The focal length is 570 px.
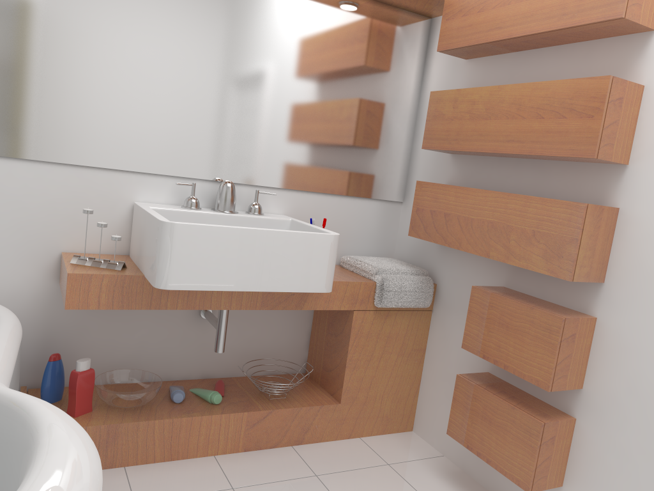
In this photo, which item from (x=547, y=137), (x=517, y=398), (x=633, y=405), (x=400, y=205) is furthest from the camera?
(x=400, y=205)

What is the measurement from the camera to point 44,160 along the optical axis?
2.06 m

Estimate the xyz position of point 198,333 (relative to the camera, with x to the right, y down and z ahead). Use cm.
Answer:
(-56, 38, 246)

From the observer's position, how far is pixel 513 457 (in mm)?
1915

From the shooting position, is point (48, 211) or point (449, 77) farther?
point (449, 77)

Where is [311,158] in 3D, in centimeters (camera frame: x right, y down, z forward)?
(-7, -39, 255)

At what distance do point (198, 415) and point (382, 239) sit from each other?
122 cm

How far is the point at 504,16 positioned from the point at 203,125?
1223mm

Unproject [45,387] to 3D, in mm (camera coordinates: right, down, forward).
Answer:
(-1022, 516, 2058)

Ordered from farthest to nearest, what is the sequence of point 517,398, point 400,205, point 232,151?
point 400,205
point 232,151
point 517,398

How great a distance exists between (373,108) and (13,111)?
148 centimetres

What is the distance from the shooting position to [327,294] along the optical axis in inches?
90.8

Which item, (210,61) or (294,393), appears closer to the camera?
(210,61)

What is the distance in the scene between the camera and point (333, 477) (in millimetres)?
2166

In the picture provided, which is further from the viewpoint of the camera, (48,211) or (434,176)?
(434,176)

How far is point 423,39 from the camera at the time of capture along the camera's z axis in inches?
107

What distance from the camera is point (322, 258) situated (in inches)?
80.6

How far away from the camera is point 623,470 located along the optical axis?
5.72 feet

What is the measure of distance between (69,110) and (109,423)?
3.72 feet

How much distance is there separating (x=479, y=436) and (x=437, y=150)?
1.16 meters

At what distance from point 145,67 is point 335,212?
103 cm

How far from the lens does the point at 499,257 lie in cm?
202

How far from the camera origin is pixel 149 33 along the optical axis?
2144 millimetres
